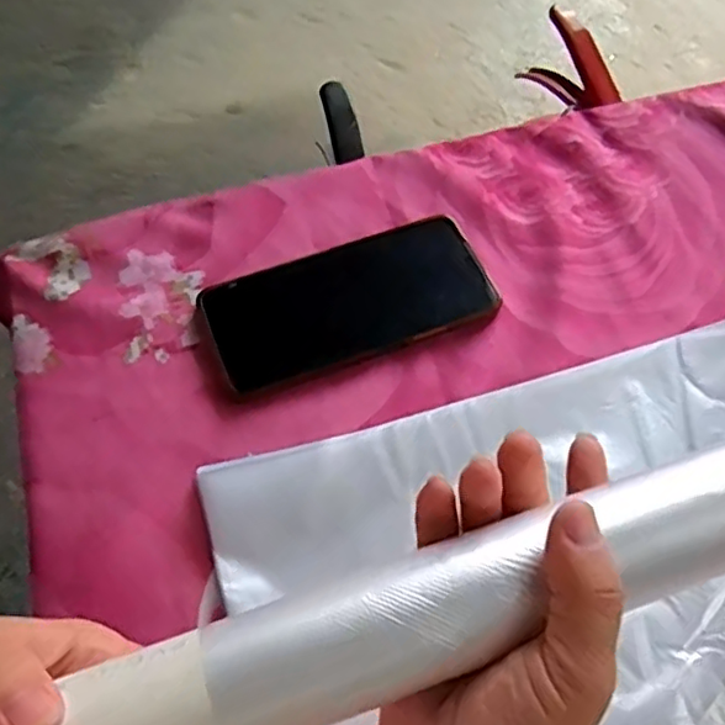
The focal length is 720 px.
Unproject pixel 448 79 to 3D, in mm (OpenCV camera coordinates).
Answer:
(161, -530, 1346)

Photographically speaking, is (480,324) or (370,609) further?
(480,324)

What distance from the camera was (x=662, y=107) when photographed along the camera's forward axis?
0.49 metres

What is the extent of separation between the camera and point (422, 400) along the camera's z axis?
1.275ft

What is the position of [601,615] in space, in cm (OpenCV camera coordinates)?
(6.7, 7.1, 20.2)

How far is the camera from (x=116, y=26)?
1.32m

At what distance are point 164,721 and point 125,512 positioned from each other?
16.2cm

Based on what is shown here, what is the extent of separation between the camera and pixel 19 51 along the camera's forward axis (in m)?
1.29

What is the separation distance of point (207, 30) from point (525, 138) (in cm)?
103.1

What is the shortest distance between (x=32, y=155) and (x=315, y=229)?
99.4cm

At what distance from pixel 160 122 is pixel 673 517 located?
49.12 inches

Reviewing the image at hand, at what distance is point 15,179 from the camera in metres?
1.22

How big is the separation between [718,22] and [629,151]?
3.831 ft

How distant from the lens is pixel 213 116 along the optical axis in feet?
4.28

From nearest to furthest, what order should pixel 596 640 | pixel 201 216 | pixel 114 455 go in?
pixel 596 640
pixel 114 455
pixel 201 216

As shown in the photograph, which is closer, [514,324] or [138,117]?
[514,324]

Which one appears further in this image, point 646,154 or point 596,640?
point 646,154

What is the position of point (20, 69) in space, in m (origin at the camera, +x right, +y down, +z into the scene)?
(-0.604, -0.517, 1.263)

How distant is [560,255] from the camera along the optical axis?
431 mm

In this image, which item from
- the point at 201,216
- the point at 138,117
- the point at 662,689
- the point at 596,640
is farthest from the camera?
the point at 138,117

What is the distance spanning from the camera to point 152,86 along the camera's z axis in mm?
1281

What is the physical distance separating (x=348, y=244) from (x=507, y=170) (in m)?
0.12

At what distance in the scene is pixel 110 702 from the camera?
204mm
